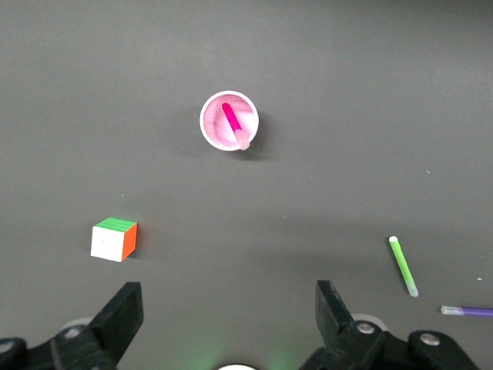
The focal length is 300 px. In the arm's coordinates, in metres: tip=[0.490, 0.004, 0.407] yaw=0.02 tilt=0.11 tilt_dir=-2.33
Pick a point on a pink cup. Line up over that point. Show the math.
Pink cup: at (214, 122)
Spot straight below the gripper: (260, 184)
Offset right in the picture ≈ -0.082 m
Offset up in the picture ≈ 0.117 m
Picture right, in the arm's axes = (cos(yaw), sin(yaw)) = (cos(0.02), sin(0.02)) = (1.000, 0.020)
Picture up, in the arm's axes = (-sin(yaw), cos(yaw)) = (-0.020, 1.000)
Move = offset right × picture right + offset up × picture up = -0.082 × (1.000, 0.020) + 0.117 × (-0.020, 1.000) = (-0.084, 0.115) m
Target = tip + move = (0.490, 0.004) + (-0.084, 0.115) = (0.406, 0.119) m
Length of the move = √((-0.084)² + 0.115²) = 0.142 m
Already lined up (within 0.02 m)? 0.142 ≥ 0.02, so no
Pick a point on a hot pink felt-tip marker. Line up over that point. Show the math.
Hot pink felt-tip marker: at (242, 136)
Spot straight below the gripper: (260, 184)
Offset right in the picture ≈ -0.022 m
Offset up in the picture ≈ 0.089 m
Picture right, in the arm's axes = (cos(yaw), sin(yaw)) = (cos(0.02), sin(0.02)) = (1.000, 0.020)
Picture up, in the arm's axes = (-sin(yaw), cos(yaw)) = (-0.020, 1.000)
Move = offset right × picture right + offset up × picture up = -0.022 × (1.000, 0.020) + 0.089 × (-0.020, 1.000) = (-0.024, 0.089) m
Target = tip + move = (0.490, 0.004) + (-0.024, 0.089) = (0.466, 0.093) m
Length of the move = √((-0.024)² + 0.089²) = 0.092 m
Already lined up (within 0.02 m)? 0.092 ≥ 0.02, so no
